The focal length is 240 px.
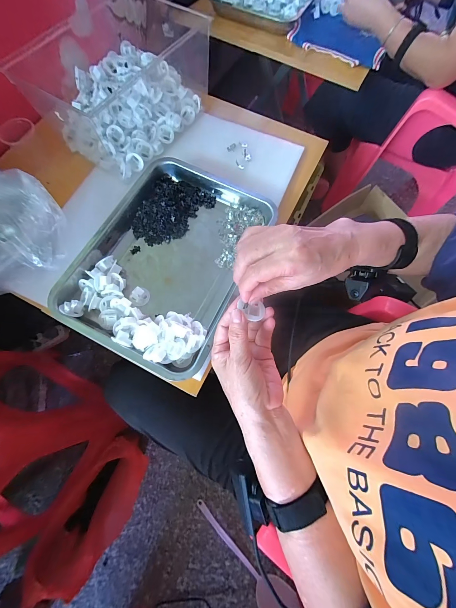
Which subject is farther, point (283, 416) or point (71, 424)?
point (71, 424)

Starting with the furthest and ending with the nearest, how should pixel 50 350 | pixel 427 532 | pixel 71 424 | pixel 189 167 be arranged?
pixel 50 350 → pixel 71 424 → pixel 189 167 → pixel 427 532

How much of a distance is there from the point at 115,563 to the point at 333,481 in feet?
3.62

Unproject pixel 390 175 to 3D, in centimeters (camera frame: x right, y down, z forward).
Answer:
(76.4, -60.4, 114.5)

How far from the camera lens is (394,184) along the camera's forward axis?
3.825 ft

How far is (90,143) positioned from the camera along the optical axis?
0.50 metres

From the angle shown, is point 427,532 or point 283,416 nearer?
point 427,532

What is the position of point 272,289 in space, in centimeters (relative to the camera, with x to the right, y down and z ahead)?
(5.0, -1.6, 27.3)

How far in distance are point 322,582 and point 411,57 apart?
3.223ft

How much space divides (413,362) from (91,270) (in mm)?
477

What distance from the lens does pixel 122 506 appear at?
2.462 ft

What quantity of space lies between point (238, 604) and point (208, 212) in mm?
1261

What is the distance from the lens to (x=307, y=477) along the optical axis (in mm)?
257

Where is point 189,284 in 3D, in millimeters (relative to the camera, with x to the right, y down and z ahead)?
(-72, -37, 454)

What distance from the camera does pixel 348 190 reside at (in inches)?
34.64

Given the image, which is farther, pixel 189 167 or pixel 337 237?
pixel 189 167

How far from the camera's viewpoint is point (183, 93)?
54.4 cm

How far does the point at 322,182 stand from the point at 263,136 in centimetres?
63.5

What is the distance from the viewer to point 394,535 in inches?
6.53

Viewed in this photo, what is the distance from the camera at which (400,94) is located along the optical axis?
0.74m

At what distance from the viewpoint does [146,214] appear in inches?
18.38

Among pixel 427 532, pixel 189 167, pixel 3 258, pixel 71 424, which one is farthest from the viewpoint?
pixel 71 424

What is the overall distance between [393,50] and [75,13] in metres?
0.77
